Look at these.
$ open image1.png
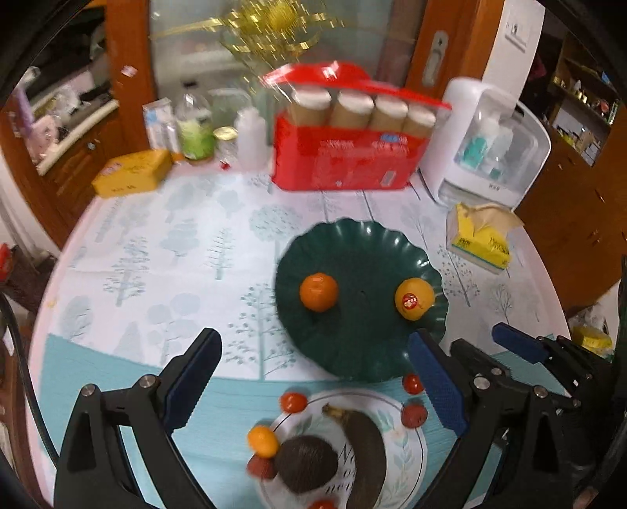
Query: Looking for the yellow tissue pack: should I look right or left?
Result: left
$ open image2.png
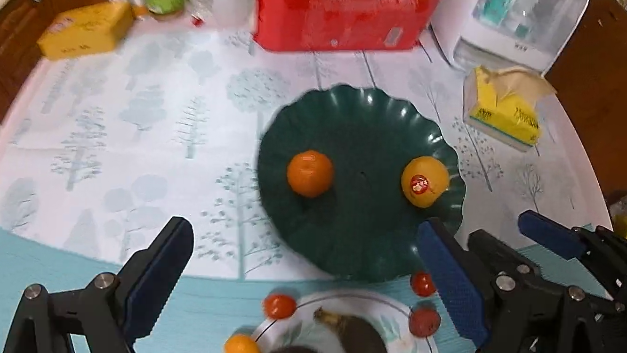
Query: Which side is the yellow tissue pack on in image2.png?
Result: left
